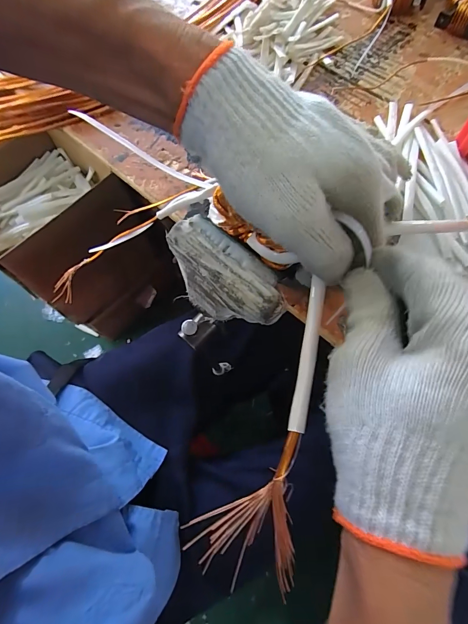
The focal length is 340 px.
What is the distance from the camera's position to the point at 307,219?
0.538ft

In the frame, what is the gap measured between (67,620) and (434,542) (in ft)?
0.91

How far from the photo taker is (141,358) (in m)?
0.51

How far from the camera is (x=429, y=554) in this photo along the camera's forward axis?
4.93 inches

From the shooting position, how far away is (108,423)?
0.43 meters

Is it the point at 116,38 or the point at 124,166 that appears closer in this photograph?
the point at 116,38

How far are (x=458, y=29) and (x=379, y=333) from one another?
0.62 meters

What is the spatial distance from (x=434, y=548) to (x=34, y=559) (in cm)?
29.4

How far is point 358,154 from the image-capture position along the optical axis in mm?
176

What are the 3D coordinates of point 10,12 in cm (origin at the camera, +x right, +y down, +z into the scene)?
(-10.5, -14.1, 16.4)

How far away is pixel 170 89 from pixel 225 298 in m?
0.13

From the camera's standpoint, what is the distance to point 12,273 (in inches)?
28.45

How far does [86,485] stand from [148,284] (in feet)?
2.93

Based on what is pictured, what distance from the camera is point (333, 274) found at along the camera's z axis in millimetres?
200

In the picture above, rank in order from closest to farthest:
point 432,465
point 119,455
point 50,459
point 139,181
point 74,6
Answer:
point 432,465, point 74,6, point 50,459, point 119,455, point 139,181

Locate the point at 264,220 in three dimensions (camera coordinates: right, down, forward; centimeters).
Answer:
(1.6, -4.7, 17.2)

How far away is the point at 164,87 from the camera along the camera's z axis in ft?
0.55

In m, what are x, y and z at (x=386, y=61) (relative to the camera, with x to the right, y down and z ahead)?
(0.238, -0.390, 0.520)

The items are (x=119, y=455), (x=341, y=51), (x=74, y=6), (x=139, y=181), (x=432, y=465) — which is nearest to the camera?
(x=432, y=465)

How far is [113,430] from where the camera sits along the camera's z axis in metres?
0.42

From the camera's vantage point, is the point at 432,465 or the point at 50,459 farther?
the point at 50,459

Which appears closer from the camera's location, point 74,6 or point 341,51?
point 74,6

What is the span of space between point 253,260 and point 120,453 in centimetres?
29.6
